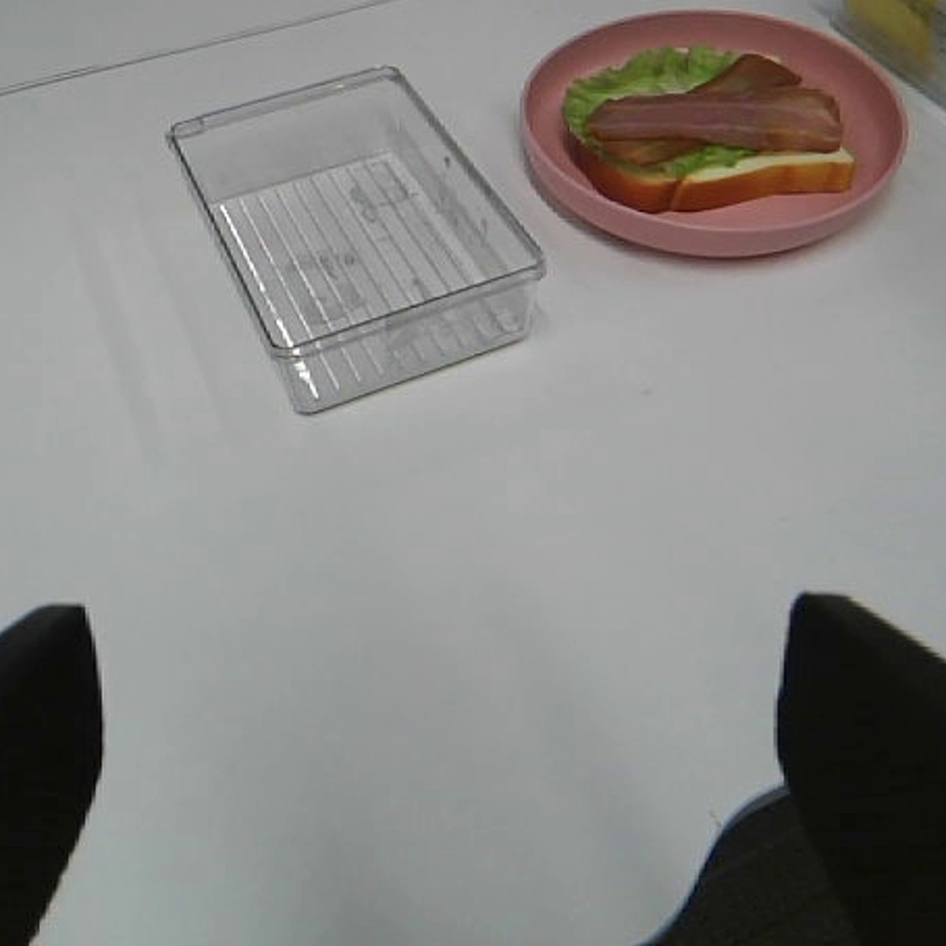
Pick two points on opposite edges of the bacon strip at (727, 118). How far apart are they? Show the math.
Actual span ≈ 13.3 cm
Edge pixels: (589, 118), (838, 118)
Span in the image = 838 − 589 = 249 px
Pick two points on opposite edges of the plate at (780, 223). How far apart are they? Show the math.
Actual span ≈ 20.4 cm
Edge pixels: (522, 134), (905, 134)
Span in the image = 905 − 522 = 383 px
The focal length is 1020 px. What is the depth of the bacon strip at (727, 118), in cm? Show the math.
Distance from the camera = focal length × actual span / span in the image = 1020 × 13.3 / 249 = 54.5 cm
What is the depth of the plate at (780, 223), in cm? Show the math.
Distance from the camera = focal length × actual span / span in the image = 1020 × 20.4 / 383 = 54.3 cm
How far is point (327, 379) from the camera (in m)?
0.469
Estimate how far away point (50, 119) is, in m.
0.644
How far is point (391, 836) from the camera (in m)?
0.350
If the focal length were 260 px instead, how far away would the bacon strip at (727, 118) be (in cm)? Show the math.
Distance from the camera = focal length × actual span / span in the image = 260 × 13.3 / 249 = 13.9 cm
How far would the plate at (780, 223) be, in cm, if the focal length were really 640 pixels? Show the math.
Distance from the camera = focal length × actual span / span in the image = 640 × 20.4 / 383 = 34.1 cm
